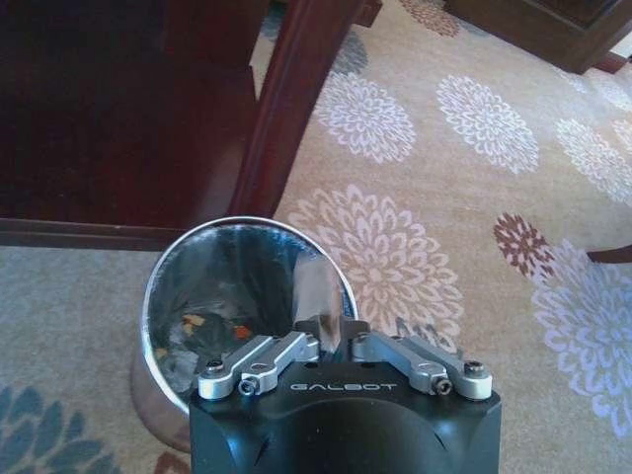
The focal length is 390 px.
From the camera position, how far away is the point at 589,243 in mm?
1219

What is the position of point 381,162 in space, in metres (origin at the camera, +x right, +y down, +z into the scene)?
(0.179, -0.197, 0.985)

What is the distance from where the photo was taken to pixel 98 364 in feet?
1.767

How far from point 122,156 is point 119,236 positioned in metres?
0.133

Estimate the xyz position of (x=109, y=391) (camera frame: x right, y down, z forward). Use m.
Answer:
(-0.279, 0.210, 0.530)

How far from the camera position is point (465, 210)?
1.035m

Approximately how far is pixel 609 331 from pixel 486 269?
0.428 metres

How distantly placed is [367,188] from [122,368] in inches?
24.69

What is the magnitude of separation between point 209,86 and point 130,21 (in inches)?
7.25

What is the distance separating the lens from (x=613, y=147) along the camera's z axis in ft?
5.585

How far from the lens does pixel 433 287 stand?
855mm

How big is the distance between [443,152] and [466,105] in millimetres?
323

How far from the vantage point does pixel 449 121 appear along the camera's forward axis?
1219 millimetres

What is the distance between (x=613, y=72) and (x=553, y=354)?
219.8 centimetres

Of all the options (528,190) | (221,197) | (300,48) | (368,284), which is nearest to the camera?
(300,48)

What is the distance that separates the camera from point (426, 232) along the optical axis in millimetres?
931

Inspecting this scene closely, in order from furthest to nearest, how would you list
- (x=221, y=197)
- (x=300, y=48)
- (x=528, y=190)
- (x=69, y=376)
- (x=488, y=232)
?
(x=528, y=190) > (x=488, y=232) > (x=221, y=197) > (x=69, y=376) > (x=300, y=48)

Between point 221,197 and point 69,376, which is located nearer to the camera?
point 69,376

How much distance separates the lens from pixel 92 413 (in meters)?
0.511

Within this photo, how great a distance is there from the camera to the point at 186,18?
0.708 m

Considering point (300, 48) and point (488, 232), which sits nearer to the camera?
point (300, 48)

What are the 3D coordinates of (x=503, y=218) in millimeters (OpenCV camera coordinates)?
(544, -60, 1089)

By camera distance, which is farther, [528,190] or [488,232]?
[528,190]
